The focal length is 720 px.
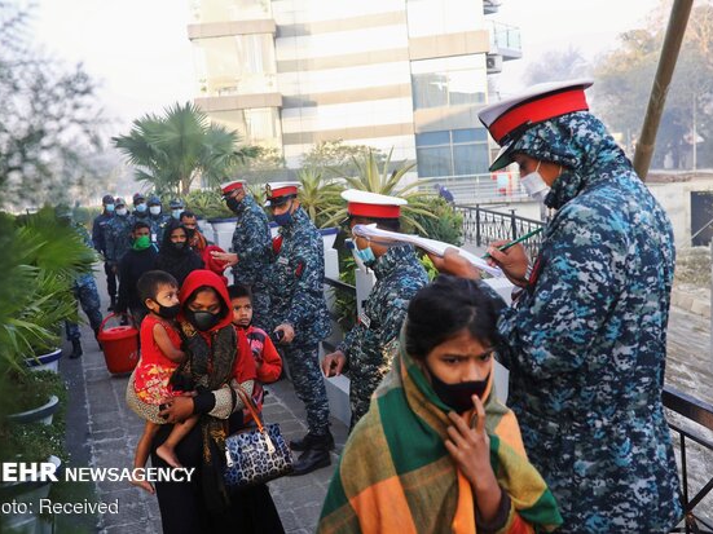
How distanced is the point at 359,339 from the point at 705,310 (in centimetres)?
1941

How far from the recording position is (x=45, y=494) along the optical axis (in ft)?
4.12

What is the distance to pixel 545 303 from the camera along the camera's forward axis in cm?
194

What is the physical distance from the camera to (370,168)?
33.9 ft

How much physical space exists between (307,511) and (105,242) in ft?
29.1

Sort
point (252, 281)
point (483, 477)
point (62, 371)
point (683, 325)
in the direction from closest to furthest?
point (483, 477) < point (252, 281) < point (62, 371) < point (683, 325)

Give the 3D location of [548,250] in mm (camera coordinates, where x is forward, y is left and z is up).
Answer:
(2024, -541, 48)

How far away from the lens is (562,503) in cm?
209

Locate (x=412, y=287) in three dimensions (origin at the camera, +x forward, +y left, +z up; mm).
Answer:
(3046, -237, -88)

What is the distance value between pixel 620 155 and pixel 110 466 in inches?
175

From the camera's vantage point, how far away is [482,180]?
3769cm

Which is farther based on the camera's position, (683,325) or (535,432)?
(683,325)

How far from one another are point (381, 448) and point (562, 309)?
2.03ft

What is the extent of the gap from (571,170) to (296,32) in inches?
1677

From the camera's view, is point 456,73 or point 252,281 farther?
point 456,73

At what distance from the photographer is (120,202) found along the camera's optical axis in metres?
11.8

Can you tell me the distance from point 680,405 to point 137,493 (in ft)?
11.6

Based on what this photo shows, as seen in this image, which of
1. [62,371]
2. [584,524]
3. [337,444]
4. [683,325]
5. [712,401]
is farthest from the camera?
[683,325]

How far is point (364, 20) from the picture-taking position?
41.9 metres

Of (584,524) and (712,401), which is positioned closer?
(584,524)

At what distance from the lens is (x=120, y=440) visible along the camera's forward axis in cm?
580

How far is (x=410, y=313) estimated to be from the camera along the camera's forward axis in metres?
1.81

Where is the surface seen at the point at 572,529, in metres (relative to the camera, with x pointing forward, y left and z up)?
(2.07, -0.62, -0.76)
